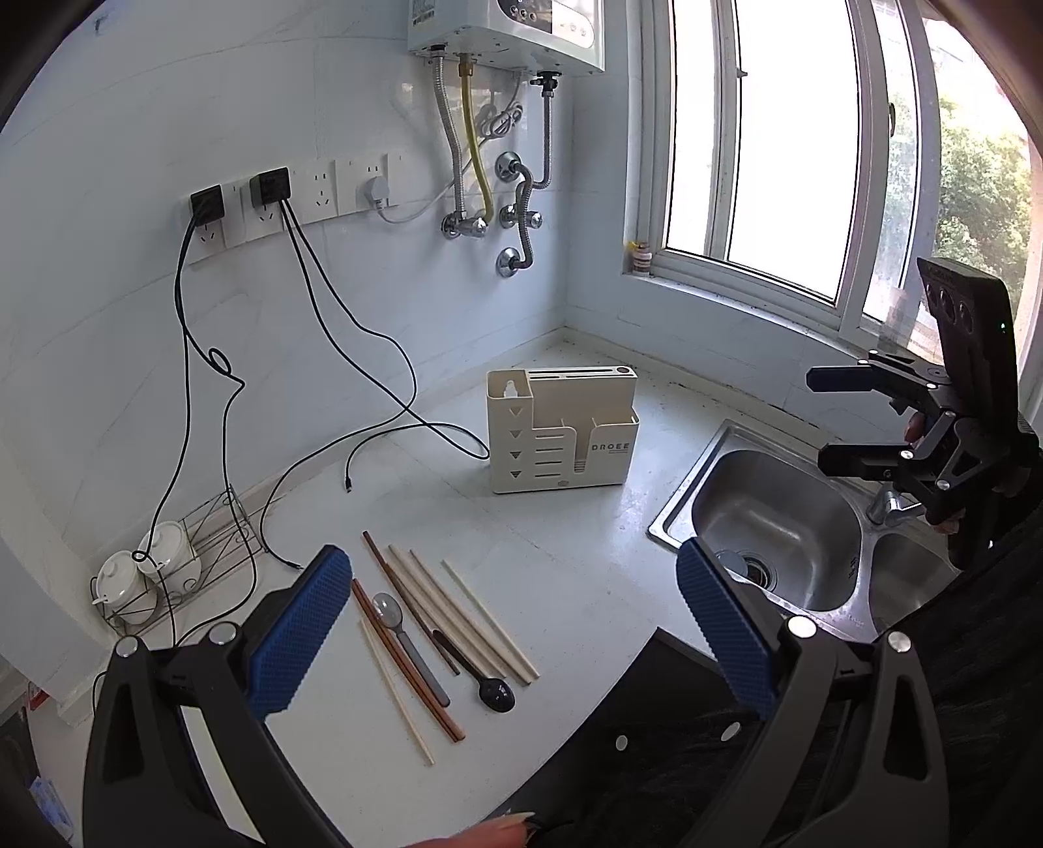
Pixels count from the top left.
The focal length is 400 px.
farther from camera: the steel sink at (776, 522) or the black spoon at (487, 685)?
the steel sink
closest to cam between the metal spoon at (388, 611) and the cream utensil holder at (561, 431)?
the metal spoon
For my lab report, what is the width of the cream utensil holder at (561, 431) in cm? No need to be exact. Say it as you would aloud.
twenty-one centimetres
